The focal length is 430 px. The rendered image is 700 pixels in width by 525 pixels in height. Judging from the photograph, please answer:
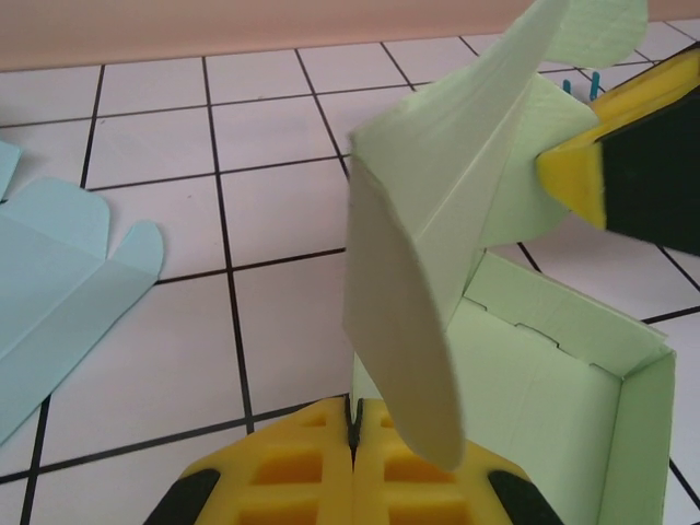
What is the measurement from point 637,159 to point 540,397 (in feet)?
0.436

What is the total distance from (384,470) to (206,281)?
0.228 meters

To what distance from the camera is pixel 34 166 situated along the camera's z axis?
13.21 inches

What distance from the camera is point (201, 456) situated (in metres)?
0.207

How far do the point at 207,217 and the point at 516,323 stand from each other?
0.217 meters

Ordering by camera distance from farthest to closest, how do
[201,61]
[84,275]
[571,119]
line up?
[201,61], [84,275], [571,119]

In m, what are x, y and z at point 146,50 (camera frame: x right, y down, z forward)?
(-0.219, -0.232, 0.465)

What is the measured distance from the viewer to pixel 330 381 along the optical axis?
0.234 m

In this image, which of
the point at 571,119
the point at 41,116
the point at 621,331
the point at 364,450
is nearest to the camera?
the point at 364,450

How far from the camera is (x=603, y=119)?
0.173 m

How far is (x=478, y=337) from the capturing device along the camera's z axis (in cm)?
24.5

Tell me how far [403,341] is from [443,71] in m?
0.460

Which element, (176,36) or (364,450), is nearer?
(364,450)

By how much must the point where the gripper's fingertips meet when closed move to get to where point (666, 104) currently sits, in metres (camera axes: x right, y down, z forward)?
(0.101, -0.086, 0.044)

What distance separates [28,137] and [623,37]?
42.0 centimetres

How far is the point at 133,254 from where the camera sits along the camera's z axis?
279 millimetres

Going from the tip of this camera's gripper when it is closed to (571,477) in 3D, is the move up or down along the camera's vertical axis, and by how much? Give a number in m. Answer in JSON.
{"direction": "down", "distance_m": 0.066}

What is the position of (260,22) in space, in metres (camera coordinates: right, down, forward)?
(-0.097, -0.271, 0.480)

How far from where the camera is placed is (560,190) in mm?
172

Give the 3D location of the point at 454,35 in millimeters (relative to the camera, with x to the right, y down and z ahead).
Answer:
(130, -280, 525)

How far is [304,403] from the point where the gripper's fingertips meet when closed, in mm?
140

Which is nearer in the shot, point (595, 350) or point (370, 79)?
point (595, 350)

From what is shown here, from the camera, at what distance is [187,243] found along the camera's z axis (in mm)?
292

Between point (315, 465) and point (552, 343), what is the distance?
0.212m

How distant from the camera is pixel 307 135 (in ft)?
1.234

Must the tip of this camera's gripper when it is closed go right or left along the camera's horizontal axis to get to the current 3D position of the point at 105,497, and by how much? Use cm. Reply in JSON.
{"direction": "left", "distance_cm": 11.1}

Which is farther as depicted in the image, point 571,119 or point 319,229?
point 319,229
